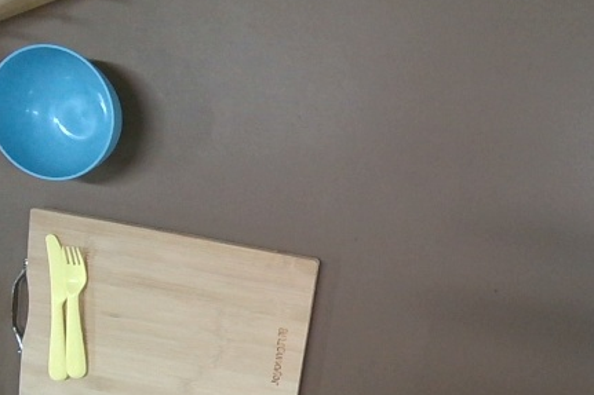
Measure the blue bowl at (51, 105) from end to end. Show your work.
Actual span ≈ 13.1 cm
Opposite edges: (7, 157), (95, 68)
Span in the image = √((95 - 7)² + (157 - 68)²) = 125 px
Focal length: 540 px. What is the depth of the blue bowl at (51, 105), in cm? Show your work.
Depth = focal length · actual span / span in the image = 540 · 13.1 / 125 = 56.6 cm
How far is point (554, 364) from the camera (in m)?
0.61
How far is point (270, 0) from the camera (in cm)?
56.1
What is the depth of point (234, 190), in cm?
59.5
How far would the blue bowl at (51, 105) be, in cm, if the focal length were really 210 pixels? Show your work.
Depth = focal length · actual span / span in the image = 210 · 13.1 / 125 = 22.0 cm
